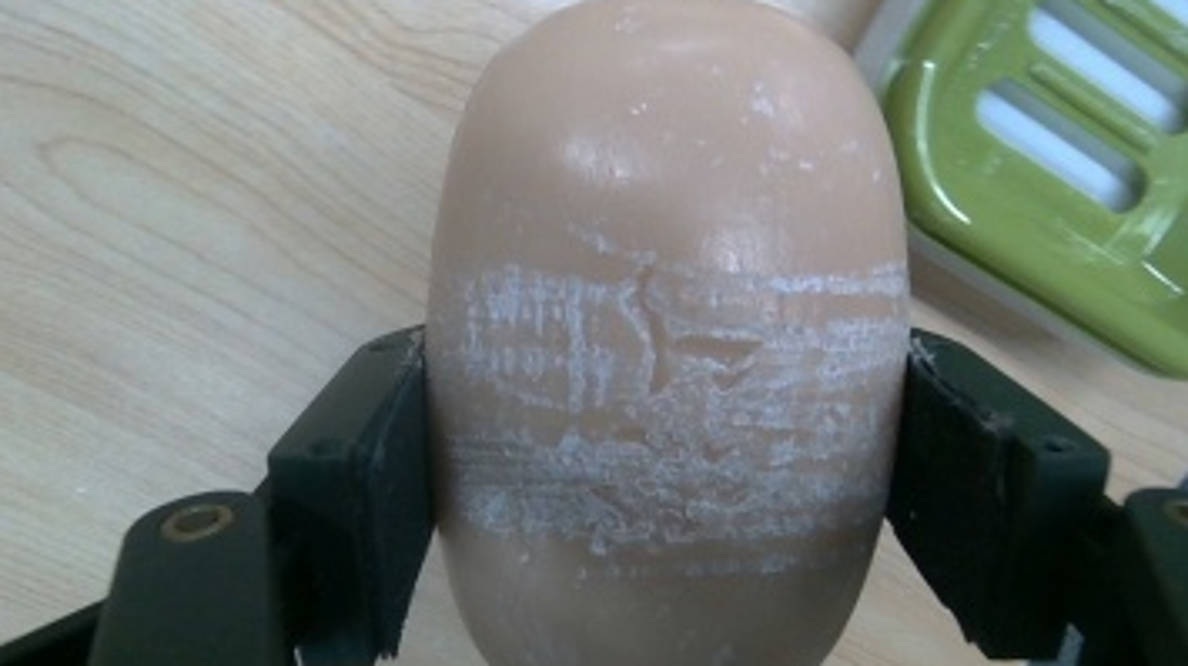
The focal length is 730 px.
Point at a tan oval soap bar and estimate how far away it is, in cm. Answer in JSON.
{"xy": [667, 289], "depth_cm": 7.1}
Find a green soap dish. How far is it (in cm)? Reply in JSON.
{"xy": [1102, 78], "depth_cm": 14.3}
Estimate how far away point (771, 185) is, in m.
0.072
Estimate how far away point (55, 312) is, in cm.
14.6
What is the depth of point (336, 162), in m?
0.143
